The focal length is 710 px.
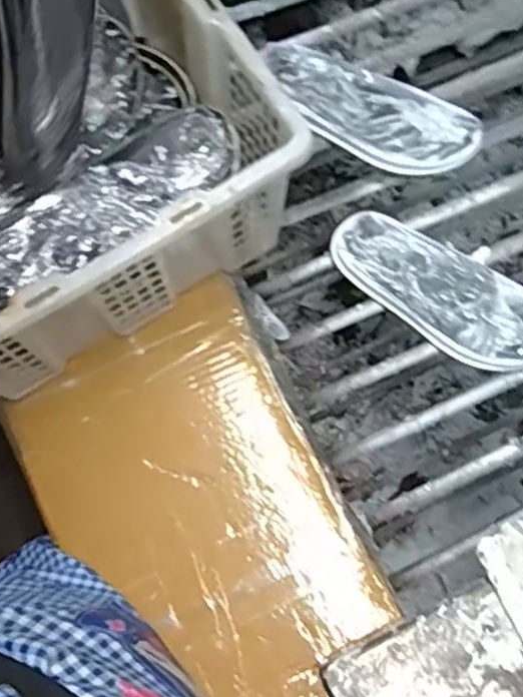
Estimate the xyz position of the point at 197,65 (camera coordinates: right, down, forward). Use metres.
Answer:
(-0.052, -0.240, 0.658)

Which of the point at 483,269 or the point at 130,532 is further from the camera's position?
the point at 483,269

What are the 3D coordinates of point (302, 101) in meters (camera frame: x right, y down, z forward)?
(0.047, -0.263, 0.811)

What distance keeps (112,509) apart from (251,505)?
125mm

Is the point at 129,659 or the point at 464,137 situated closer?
the point at 129,659

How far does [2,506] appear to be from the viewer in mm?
1274

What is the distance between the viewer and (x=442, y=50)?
4.009ft

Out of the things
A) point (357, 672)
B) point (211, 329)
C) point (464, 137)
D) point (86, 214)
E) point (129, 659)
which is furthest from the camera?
point (464, 137)

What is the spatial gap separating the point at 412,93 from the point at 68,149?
416mm

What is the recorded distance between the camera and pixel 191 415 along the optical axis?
661 mm

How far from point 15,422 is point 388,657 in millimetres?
387

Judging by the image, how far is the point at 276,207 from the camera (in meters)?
0.64

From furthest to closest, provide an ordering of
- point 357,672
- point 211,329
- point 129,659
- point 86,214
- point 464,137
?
1. point 464,137
2. point 211,329
3. point 86,214
4. point 357,672
5. point 129,659

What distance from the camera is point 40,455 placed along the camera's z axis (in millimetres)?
651

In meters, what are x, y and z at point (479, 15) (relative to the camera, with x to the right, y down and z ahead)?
(0.354, -0.527, 1.195)

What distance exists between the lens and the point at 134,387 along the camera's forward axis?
67.5 cm

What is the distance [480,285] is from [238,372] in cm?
26.2

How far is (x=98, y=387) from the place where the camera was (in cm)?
67.5

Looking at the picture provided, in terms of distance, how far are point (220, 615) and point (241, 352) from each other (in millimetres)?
239

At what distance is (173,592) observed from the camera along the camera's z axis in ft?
1.96

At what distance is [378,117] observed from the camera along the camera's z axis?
2.629ft

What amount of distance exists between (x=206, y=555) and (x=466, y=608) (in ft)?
0.74
